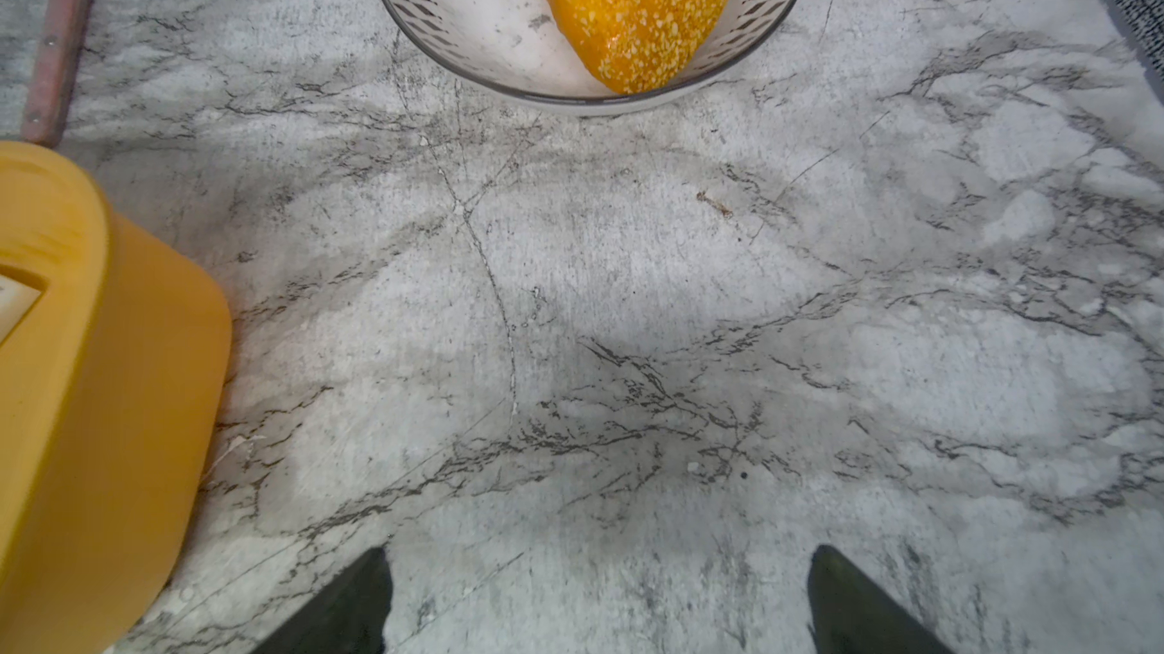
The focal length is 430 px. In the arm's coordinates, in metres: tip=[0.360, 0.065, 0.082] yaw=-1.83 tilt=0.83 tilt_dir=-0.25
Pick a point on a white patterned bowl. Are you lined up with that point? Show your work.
White patterned bowl: at (469, 6)
Spot straight below the gripper: (604, 549)
Gap right in the image ~ -0.075 m
Gap up in the image ~ 0.246 m
Image right, in the arm's axes = (cos(yaw), sin(yaw)) = (cos(-1.83), sin(-1.83)) = (-0.256, -0.967)
Image up, in the arm's axes = (-sin(yaw), cos(yaw)) = (0.967, -0.256)
Move = gap right * image right + gap up * image up = -0.075 * (-0.256, -0.967) + 0.246 * (0.967, -0.256) = (0.257, 0.010) m
Target = tip + move = (0.360, 0.065) + (0.257, 0.010) = (0.617, 0.075) m
Length of the move = sqrt(0.257**2 + 0.010**2) = 0.257 m
Lined up (within 0.02 m)? 0.257 >= 0.02, so no
